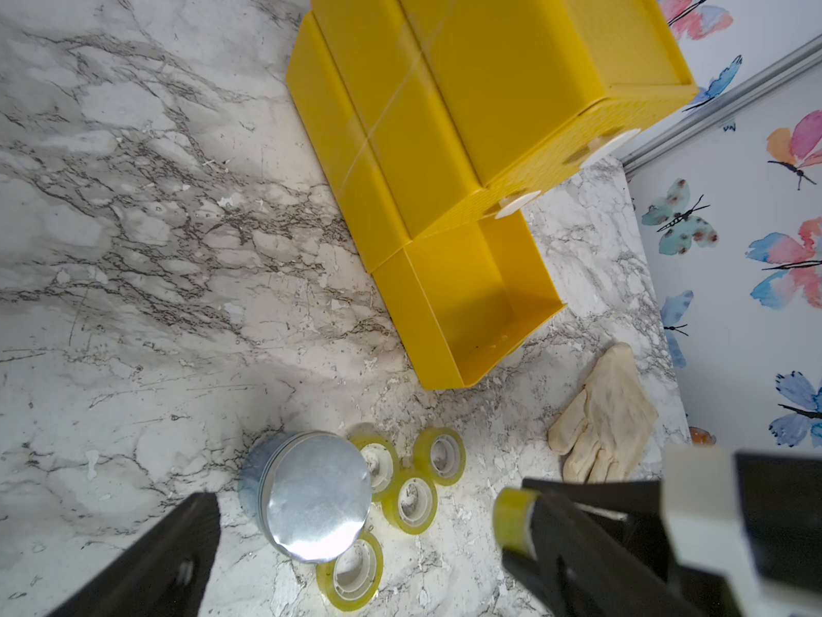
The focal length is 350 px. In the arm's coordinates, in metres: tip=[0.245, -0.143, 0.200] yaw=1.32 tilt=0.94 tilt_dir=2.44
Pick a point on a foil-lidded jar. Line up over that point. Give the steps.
Foil-lidded jar: pixel (303, 491)
Spot straight below the gripper: (272, 481)
Offset right in the image ≈ 0.018 m
Offset up in the image ≈ -0.005 m
Image right, in the arm's axes = (cos(yaw), sin(yaw)) = (cos(1.32), sin(1.32)) = (0.248, 0.969)
Image up, in the arm's axes = (-sin(yaw), cos(yaw)) = (-0.969, 0.248)
Move = offset right × image right + offset up × image up = 0.018 × (0.248, 0.969) + (-0.005) × (-0.969, 0.248) = (0.009, 0.016) m
Goal = tip + move = (0.245, -0.143) + (0.009, 0.016) = (0.254, -0.127) m
Distance to move = √(0.009² + 0.016²) = 0.018 m
Lined up already (within 0.02 m)? 0.018 < 0.02, so yes
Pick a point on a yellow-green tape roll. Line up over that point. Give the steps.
Yellow-green tape roll: pixel (437, 451)
Spot straight below the gripper: (272, 481)
Offset right in the image ≈ 0.174 m
Offset up in the image ≈ 0.013 m
Image right, in the arm's axes = (cos(yaw), sin(yaw)) = (cos(1.32), sin(1.32)) = (0.248, 0.969)
Image up, in the arm's axes = (-sin(yaw), cos(yaw)) = (-0.969, 0.248)
Move = offset right × image right + offset up × image up = 0.174 × (0.248, 0.969) + 0.013 × (-0.969, 0.248) = (0.031, 0.172) m
Goal = tip + move = (0.245, -0.143) + (0.031, 0.172) = (0.276, 0.029) m
Distance to move = √(0.031² + 0.172²) = 0.175 m
Lined up already (within 0.02 m)? 0.175 ≥ 0.02, so no
